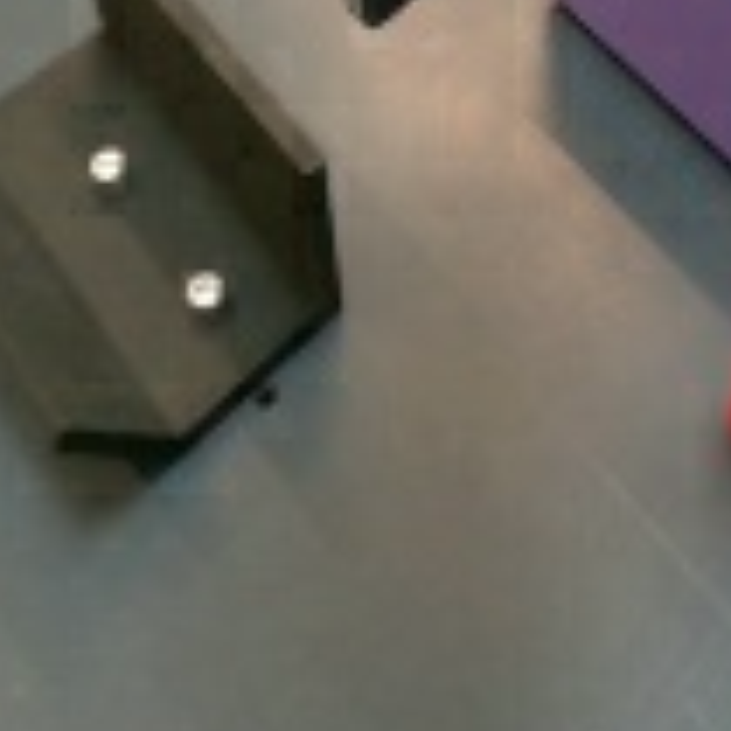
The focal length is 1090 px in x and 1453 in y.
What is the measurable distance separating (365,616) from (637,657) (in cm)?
7.1

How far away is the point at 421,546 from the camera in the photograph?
0.294m

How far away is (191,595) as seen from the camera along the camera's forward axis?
29.4 centimetres

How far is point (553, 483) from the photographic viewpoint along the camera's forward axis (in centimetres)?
29.8

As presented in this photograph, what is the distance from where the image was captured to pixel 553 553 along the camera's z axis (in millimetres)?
289

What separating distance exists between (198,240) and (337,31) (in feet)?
0.273

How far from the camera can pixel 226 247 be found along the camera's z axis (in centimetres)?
33.8

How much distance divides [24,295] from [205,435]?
55 mm

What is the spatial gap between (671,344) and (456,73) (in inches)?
4.23

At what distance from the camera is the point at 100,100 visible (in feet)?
1.205

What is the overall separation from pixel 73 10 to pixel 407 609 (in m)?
0.209

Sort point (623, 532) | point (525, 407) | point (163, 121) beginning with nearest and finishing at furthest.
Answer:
point (623, 532) < point (525, 407) < point (163, 121)

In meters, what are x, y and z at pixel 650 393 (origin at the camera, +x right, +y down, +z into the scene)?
(0.083, 0.006, 0.308)

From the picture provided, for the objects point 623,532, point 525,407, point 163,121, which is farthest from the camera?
point 163,121

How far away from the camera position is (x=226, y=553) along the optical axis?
299 mm

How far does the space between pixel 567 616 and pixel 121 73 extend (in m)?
0.200

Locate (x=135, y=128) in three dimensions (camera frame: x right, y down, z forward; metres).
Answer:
(-0.071, -0.056, 0.362)

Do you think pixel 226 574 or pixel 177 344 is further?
pixel 177 344

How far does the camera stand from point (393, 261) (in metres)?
0.337

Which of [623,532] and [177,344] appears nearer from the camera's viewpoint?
[623,532]

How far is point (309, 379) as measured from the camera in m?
0.321

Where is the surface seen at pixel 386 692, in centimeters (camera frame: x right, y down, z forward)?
(0.6, 6.2, 27.7)
